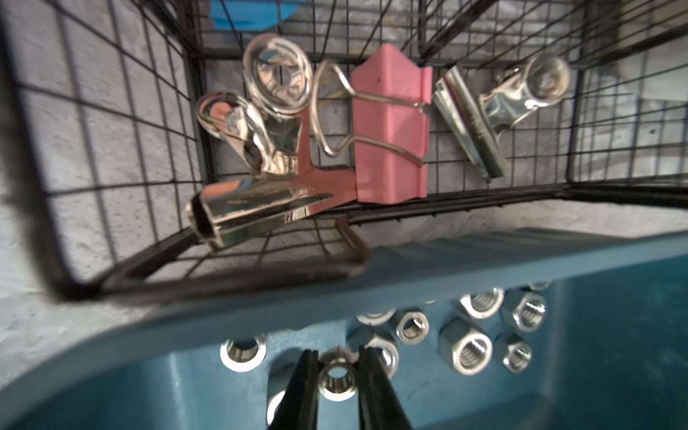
Horizontally, the silver nut at (369, 338) is offset from the gripper to the right.
To be level with the silver nut at (369, 338), the gripper must still advance 1.7 cm.
